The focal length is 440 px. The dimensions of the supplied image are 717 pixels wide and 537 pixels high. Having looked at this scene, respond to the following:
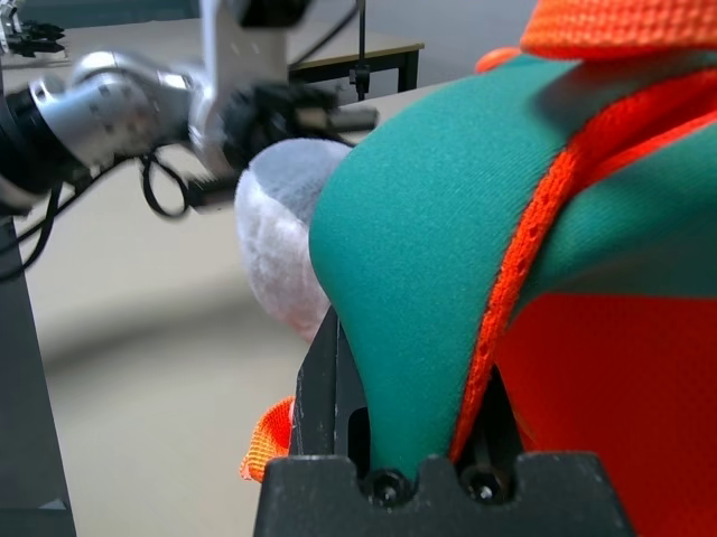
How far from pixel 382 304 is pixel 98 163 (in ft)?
0.904

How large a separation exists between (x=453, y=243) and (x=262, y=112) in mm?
191

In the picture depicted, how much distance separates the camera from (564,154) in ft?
0.205

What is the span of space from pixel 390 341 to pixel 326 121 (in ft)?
0.649

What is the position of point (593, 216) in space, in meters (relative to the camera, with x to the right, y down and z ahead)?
(0.035, -0.007, 0.063)

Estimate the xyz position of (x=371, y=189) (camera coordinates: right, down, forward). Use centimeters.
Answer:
(0.3, -1.3, 7.6)

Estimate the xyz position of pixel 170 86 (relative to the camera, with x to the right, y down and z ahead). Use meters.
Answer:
(-0.112, -0.111, 0.272)

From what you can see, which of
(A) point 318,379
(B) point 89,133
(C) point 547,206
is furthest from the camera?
(B) point 89,133

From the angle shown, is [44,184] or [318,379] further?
[44,184]

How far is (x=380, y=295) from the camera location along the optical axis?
0.242 ft

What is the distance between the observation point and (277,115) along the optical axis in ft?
0.753

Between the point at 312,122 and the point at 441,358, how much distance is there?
0.651 ft

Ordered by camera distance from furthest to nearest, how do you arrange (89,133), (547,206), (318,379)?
(89,133)
(318,379)
(547,206)

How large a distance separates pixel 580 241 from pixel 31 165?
0.302m

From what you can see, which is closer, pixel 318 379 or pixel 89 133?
pixel 318 379

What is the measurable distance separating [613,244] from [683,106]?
2.3 centimetres

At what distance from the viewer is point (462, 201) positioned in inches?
2.63

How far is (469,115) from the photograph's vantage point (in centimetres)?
7.3

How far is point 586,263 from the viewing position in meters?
0.065

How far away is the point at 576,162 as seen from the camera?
0.206ft

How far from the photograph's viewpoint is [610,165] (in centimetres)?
6.4

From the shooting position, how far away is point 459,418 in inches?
2.70

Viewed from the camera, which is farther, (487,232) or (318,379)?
(318,379)
